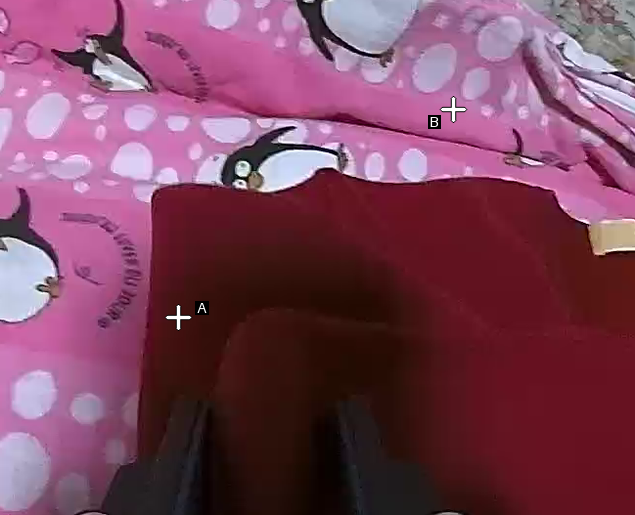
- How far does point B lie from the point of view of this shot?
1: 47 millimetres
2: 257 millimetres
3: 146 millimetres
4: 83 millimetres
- 2
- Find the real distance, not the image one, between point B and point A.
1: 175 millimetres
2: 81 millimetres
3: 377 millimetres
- 1
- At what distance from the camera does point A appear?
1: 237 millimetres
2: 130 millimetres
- 2
